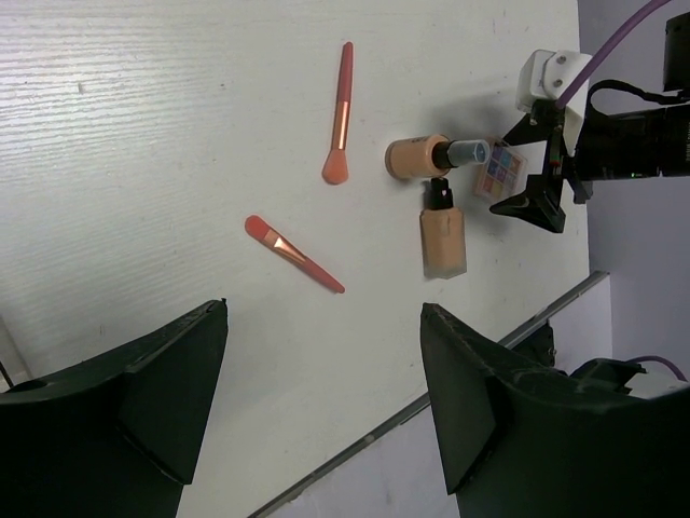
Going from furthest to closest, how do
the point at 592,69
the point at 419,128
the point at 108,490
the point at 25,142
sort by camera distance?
the point at 419,128 → the point at 592,69 → the point at 25,142 → the point at 108,490

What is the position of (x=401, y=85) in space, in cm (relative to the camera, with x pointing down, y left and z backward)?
(-16.7, -6.1, -39.8)

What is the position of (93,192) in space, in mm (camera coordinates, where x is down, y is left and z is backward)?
(-44, 154, -265)

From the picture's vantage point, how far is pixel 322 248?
14.56 inches

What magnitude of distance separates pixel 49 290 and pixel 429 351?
24.1 centimetres

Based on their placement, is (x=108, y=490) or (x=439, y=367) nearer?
(x=108, y=490)

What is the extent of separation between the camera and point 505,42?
477 millimetres

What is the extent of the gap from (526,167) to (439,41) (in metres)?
0.200

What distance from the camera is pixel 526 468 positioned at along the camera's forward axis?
6.5 cm

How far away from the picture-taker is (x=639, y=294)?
67.0 centimetres

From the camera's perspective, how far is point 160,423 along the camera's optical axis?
96 mm

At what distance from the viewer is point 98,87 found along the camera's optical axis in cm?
25.9

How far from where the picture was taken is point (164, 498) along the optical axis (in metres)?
0.099

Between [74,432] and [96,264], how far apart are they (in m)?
0.236

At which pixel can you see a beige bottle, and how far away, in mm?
[417,157], 365 mm

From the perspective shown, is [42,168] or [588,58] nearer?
[42,168]

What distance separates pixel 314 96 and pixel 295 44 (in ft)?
0.133

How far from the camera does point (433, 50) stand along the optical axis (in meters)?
0.415
